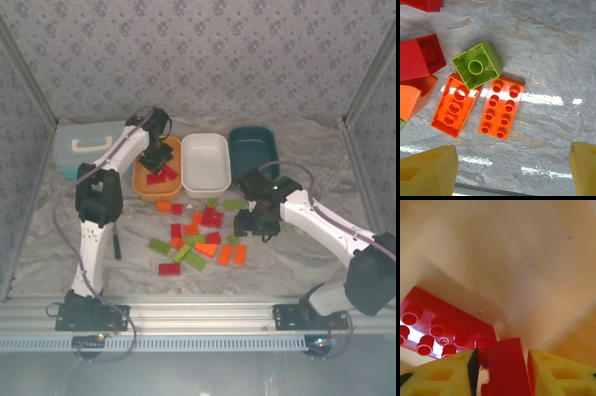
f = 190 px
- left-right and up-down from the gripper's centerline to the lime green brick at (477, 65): 3.0 centimetres to the left / 1.2 centimetres up
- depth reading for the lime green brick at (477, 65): 16.8 centimetres
